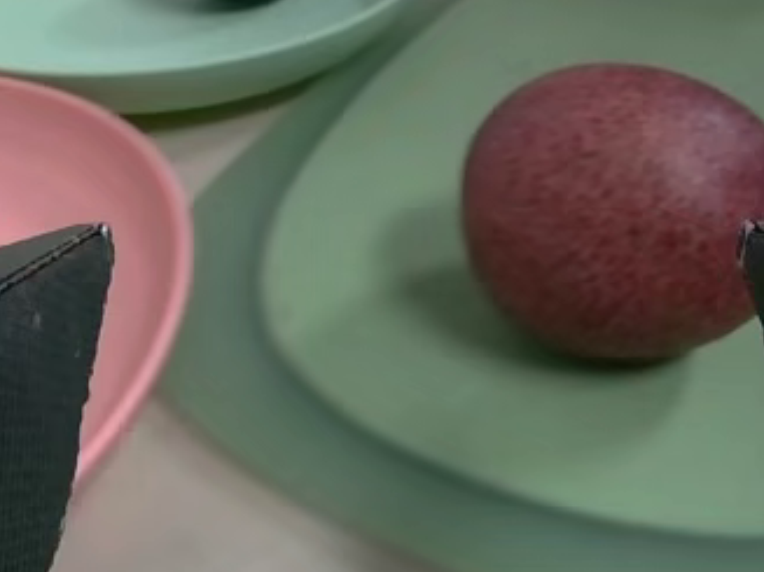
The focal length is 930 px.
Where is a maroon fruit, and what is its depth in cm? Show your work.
Location: (615, 180)
Edge pixels: (624, 66), (624, 360)
Apparent span = 360 - 66 = 294 px
Actual span ≈ 5.6 cm
Distance = focal length · actual span / apparent span = 930 · 5.6 / 294 = 17.7 cm
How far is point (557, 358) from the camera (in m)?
0.18
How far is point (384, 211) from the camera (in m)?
0.23
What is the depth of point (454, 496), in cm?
16.0
